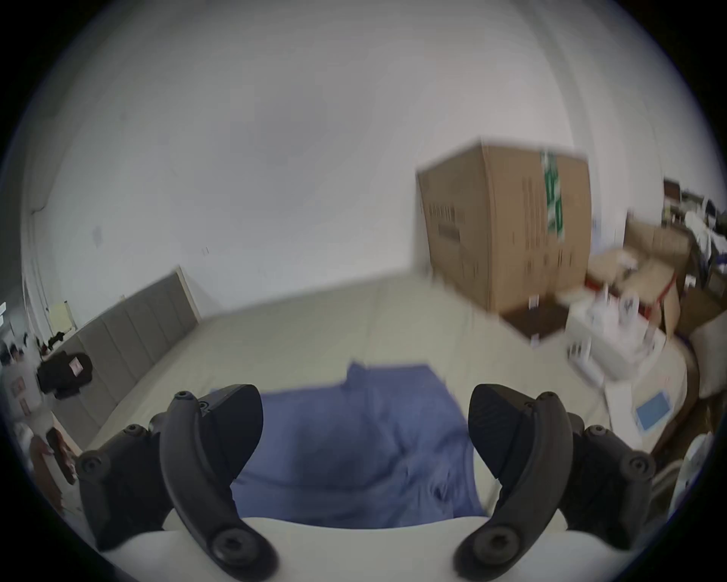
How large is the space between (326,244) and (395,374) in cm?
80.1

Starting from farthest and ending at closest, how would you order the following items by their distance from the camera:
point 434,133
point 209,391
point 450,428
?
point 434,133, point 209,391, point 450,428

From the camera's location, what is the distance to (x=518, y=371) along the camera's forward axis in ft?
1.242

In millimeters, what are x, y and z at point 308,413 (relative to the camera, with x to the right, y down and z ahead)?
(-122, 272, 417)

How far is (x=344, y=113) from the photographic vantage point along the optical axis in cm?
83.9

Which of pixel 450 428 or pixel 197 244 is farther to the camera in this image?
pixel 197 244

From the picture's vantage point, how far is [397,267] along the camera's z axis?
1155 mm

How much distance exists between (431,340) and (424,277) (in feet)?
1.647

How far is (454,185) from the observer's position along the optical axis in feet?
2.077

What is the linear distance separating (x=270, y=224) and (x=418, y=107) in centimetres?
100.9

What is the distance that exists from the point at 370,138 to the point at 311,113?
1.111 ft

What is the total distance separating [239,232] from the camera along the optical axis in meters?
1.032

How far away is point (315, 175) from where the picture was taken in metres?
0.959

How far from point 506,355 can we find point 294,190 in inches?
43.73

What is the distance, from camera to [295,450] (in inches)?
12.89

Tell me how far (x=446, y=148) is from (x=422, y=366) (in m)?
1.073

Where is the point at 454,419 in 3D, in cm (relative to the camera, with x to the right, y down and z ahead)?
(16.7, 23.5, 32.5)

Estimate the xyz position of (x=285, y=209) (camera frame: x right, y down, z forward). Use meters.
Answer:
(-0.400, -0.422, 1.010)

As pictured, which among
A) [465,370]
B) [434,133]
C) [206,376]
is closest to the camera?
[465,370]

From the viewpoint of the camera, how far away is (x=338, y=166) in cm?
94.7

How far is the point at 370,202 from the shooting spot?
1.024m

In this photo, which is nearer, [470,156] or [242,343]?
[470,156]

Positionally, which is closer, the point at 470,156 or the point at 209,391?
the point at 470,156
